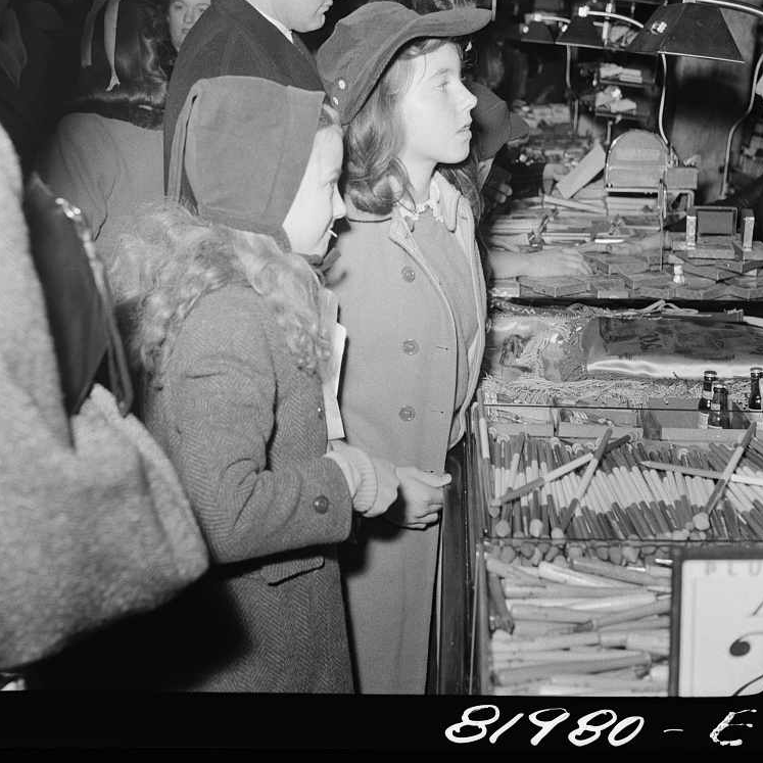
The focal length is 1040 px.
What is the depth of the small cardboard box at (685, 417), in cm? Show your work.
Edges: (639, 417), (750, 422)
True size ~ 23.9 cm
Apparent size = sqrt((750 - 639)**2 + (422 - 417)**2) = 111 px
Distance = focal length * true size / apparent size = 1040 * 23.9 / 111 = 223.9 cm
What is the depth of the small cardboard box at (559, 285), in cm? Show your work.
Edges: (522, 286), (587, 283)
True size ~ 19.1 cm
Apparent size = sqrt((587 - 522)**2 + (286 - 283)**2) = 65 px
Distance = focal length * true size / apparent size = 1040 * 19.1 / 65 = 305.6 cm
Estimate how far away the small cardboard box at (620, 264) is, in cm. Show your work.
Edges: (597, 264), (649, 264)
True size ~ 16.0 cm
Apparent size = 649 - 597 = 52 px
Distance = focal length * true size / apparent size = 1040 * 16.0 / 52 = 320.0 cm
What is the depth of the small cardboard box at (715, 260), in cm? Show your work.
Edges: (672, 255), (762, 258)
True size ~ 29.1 cm
Apparent size = sqrt((762 - 672)**2 + (258 - 255)**2) = 90 px
Distance = focal length * true size / apparent size = 1040 * 29.1 / 90 = 336.3 cm
